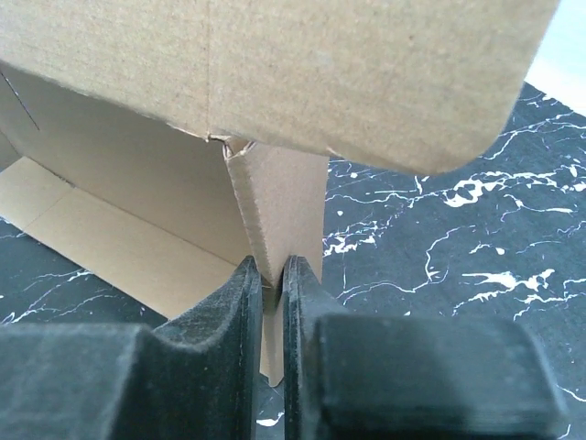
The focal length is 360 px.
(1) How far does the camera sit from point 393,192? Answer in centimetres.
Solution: ~31.8cm
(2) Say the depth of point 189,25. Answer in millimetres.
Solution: ~73mm
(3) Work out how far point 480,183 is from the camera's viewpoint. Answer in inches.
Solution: ~12.5in
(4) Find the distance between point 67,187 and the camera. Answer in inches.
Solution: ~12.8in
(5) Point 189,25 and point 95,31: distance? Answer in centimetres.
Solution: ~3.1cm
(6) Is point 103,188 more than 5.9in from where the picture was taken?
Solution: yep
